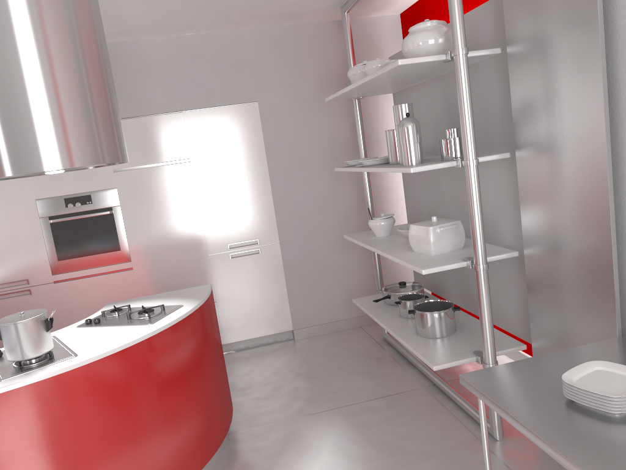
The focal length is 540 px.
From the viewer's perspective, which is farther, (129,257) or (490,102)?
(129,257)

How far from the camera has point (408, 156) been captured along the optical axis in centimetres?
284

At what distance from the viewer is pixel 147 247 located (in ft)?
14.3

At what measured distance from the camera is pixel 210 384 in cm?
289

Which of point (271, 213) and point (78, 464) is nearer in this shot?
point (78, 464)

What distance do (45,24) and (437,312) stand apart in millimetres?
2388

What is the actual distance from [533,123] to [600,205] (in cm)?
52

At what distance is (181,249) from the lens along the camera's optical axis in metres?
4.40

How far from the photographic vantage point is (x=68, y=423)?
2.17m

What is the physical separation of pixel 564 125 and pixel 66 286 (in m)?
3.68

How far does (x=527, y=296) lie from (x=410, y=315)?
95 cm

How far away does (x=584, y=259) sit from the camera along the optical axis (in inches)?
89.8

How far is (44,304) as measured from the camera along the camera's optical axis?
4230 millimetres

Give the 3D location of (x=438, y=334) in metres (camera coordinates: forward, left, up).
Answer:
(3.14, -0.72, -0.58)

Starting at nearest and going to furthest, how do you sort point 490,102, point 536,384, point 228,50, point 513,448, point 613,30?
point 536,384, point 613,30, point 513,448, point 490,102, point 228,50

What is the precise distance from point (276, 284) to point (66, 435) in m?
2.56

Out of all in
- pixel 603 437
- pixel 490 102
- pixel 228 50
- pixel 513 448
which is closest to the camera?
pixel 603 437

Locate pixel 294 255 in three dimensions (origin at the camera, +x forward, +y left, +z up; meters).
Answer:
(4.61, 0.15, -0.17)

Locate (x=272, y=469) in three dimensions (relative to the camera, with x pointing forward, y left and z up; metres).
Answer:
(2.80, 0.21, -1.21)

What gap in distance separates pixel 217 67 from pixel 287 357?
2364 millimetres

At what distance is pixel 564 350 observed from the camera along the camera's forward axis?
2.11 meters

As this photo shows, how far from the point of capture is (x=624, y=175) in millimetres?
2080

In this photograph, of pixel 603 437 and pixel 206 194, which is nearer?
pixel 603 437
